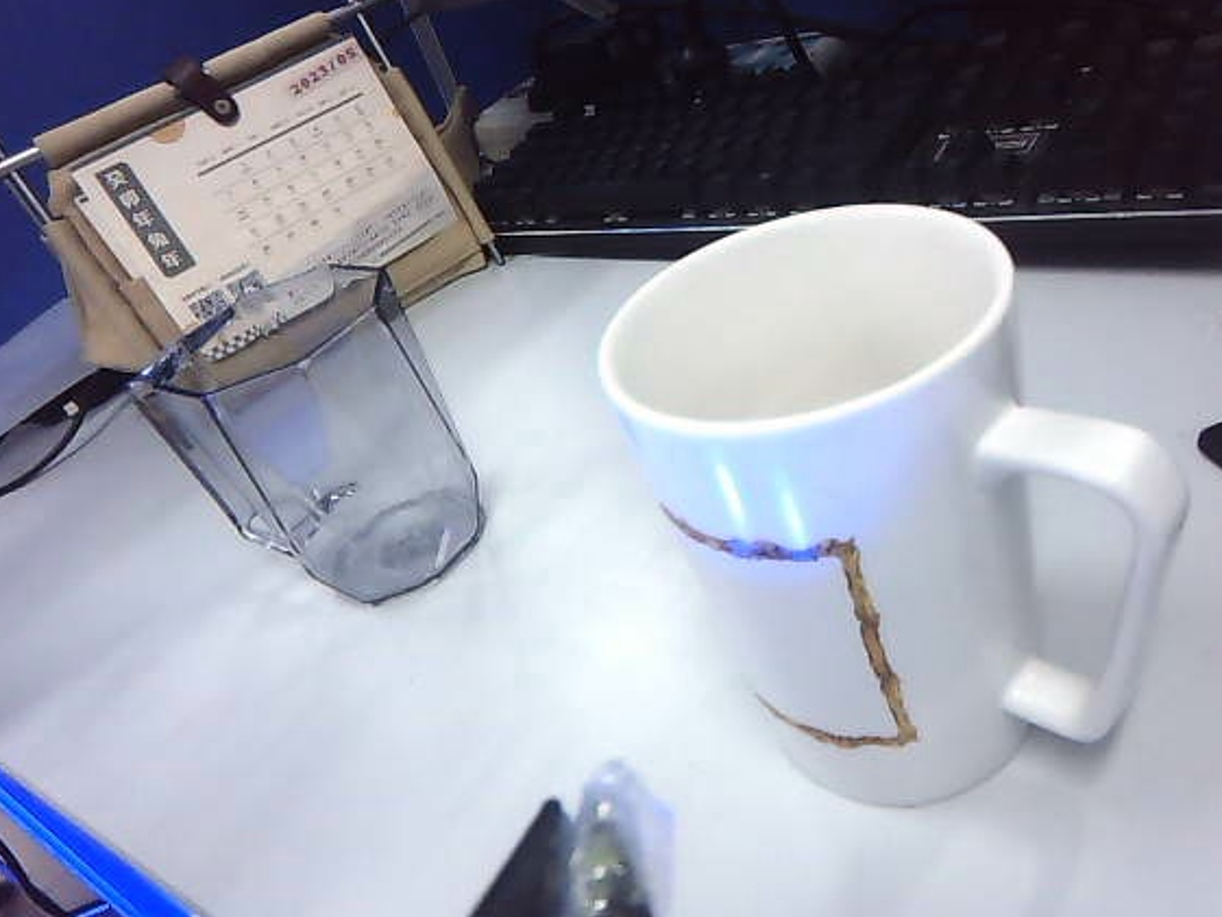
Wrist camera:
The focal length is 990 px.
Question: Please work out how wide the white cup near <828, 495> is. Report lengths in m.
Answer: 0.079 metres wide.

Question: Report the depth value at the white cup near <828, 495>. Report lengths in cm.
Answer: It's 17.3 centimetres away.

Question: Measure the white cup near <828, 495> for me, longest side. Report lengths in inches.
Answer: Roughly 4.9 inches at its longest.

